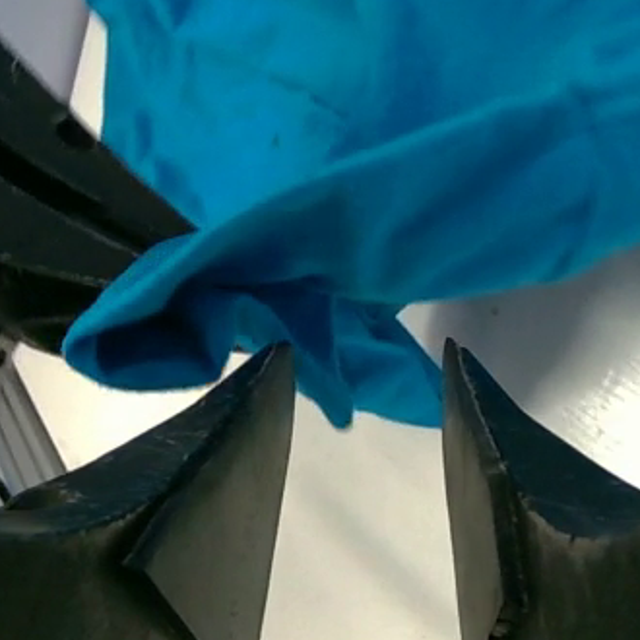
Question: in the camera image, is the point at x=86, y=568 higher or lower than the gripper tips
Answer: lower

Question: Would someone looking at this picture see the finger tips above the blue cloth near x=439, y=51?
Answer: no

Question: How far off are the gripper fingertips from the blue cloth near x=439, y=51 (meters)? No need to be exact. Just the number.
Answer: 0.17

